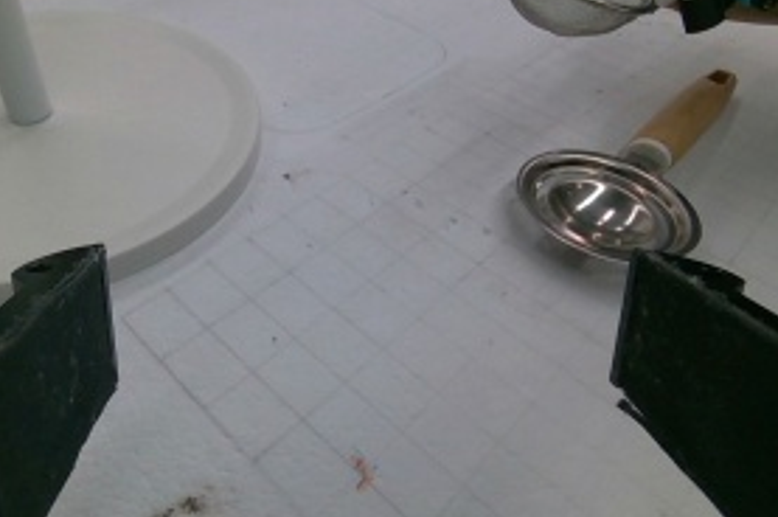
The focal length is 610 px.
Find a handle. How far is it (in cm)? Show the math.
Pixel: (669, 133)
Edge pixels: (665, 103), (697, 135)
Size in pixels = √((697 − 665)² + (135 − 103)²) = 45 px
Actual size ≈ 2.2 cm
Distance = focal length × actual size ÷ size in pixels = 610 × 2.2 ÷ 45 = 29.8 cm
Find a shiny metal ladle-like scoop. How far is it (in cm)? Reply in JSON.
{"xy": [602, 200], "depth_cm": 25.6}
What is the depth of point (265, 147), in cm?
28.7
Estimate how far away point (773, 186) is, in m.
0.287
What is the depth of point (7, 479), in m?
0.067
